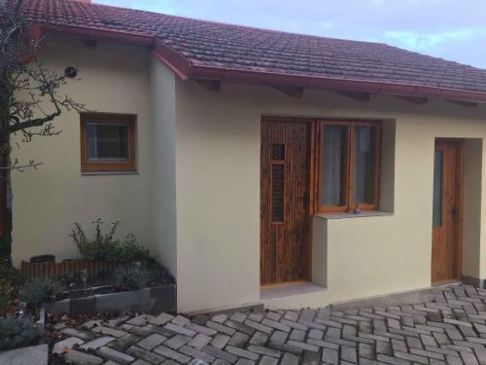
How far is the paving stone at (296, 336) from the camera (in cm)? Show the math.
Edge pixels: (290, 333), (304, 336)
True span ≈ 15.7 cm
Span in pixels = √((304 - 290)² + (336 - 333)²) = 14 px
Focal length ≈ 430 px
Distance = focal length × true span / span in pixels = 430 × 15.7 / 14 = 482.2 cm
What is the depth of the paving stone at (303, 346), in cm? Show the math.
Edge pixels: (287, 342), (319, 349)
True span ≈ 33.8 cm
Span in pixels = √((319 - 287)² + (349 - 342)²) = 33 px
Distance = focal length × true span / span in pixels = 430 × 33.8 / 33 = 440.4 cm
